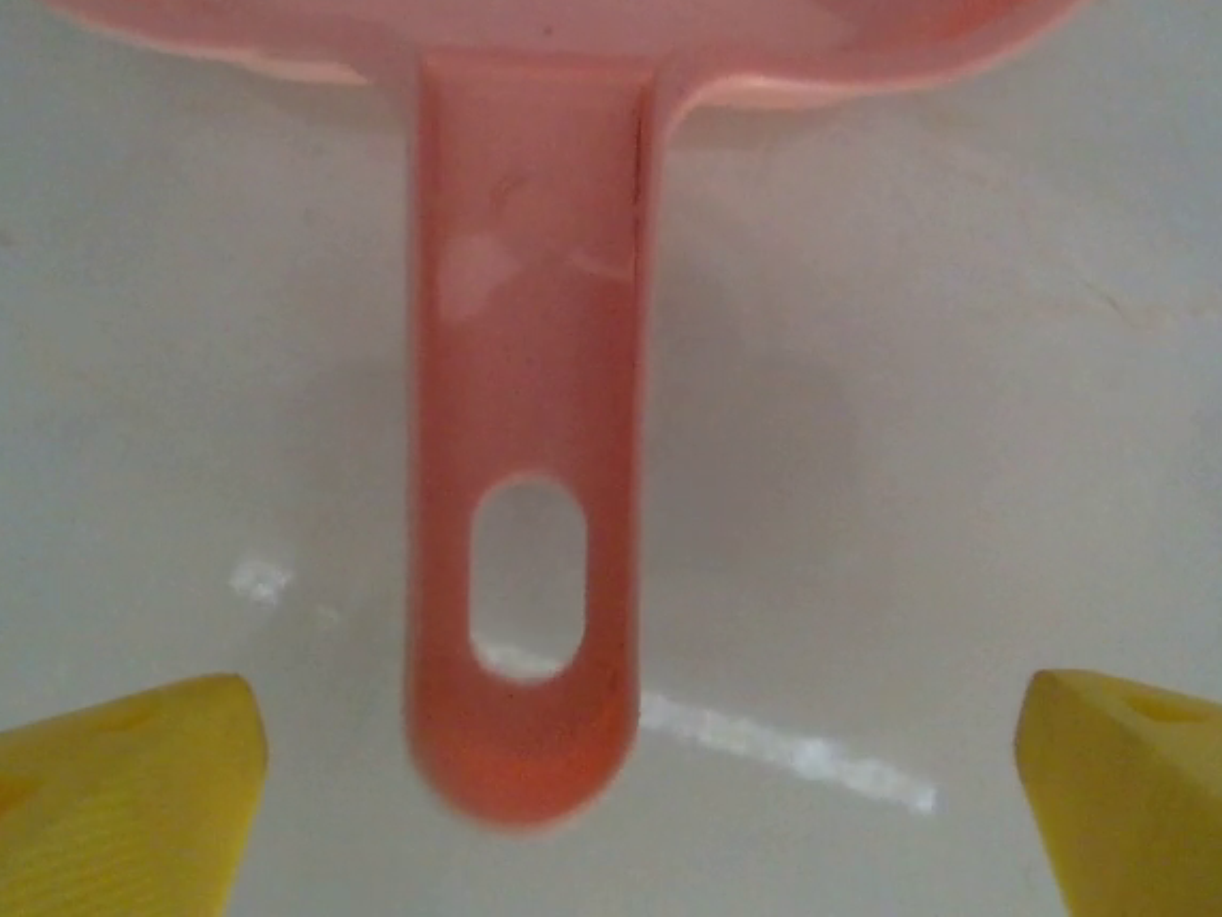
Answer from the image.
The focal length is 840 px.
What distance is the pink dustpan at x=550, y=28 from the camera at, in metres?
0.116
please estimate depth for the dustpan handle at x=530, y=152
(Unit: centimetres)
9.1
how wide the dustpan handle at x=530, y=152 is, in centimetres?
2.5
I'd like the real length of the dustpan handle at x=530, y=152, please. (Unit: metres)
0.081
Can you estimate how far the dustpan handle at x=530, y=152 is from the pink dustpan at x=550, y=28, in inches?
1.4
